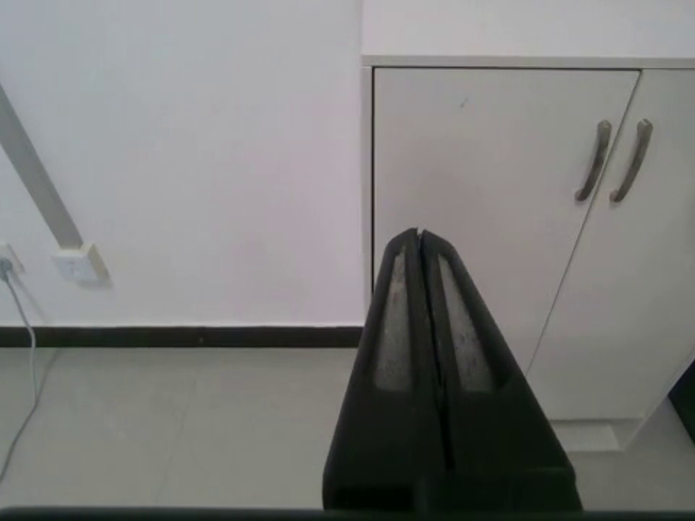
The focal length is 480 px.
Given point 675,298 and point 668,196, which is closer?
point 668,196

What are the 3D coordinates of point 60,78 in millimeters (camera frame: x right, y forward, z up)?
(-490, 846, 311)

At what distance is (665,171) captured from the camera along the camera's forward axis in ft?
1.818

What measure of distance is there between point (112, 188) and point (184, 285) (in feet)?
0.931

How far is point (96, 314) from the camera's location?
4.082ft

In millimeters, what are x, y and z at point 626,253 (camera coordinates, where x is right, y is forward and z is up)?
(395, 644, 9)

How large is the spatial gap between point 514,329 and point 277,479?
64.2cm

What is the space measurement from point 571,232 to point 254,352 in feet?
2.970

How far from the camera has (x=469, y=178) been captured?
0.567 metres

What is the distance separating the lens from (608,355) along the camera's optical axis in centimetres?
80.1

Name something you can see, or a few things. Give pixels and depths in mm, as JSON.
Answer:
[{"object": "cabinet", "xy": [500, 217], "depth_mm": 606}]

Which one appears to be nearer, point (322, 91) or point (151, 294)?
point (322, 91)

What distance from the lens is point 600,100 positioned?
0.499 metres

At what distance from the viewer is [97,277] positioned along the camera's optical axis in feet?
3.667

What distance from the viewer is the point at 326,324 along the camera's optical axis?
1239mm

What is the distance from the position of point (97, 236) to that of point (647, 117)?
105.3cm

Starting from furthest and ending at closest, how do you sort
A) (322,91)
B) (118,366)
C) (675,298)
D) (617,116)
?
(118,366) → (322,91) → (675,298) → (617,116)

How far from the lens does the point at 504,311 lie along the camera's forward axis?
2.397 feet
